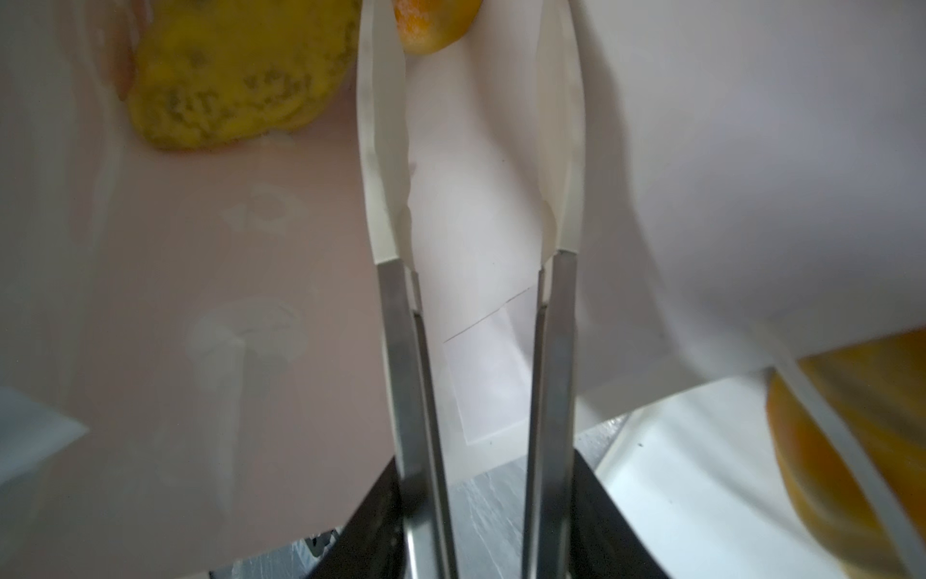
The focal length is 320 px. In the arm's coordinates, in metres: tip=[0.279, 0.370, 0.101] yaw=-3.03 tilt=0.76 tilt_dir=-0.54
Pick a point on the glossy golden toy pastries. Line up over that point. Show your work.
Glossy golden toy pastries: at (235, 75)
Where the gripper would land: (480, 465)
Error right in the image ≈ -0.116 m
Error up in the image ≈ 0.131 m
Image right, in the arm's axes = (cos(yaw), sin(yaw)) = (cos(-3.03), sin(-3.03)) = (-0.994, -0.111)
Image up, in the arm's axes = (-sin(yaw), cos(yaw)) = (0.111, -0.994)
Move = error right · image right + error up · image up = -0.116 · (-0.994, -0.111) + 0.131 · (0.111, -0.994) = (0.130, -0.117) m
New position = tip + move = (0.279, 0.370) + (0.130, -0.117) = (0.409, 0.253) m
Distance to move = √(0.130² + (-0.117)²) = 0.175 m
Lined up before moving (within 0.02 m)? 0.175 ≥ 0.02, so no
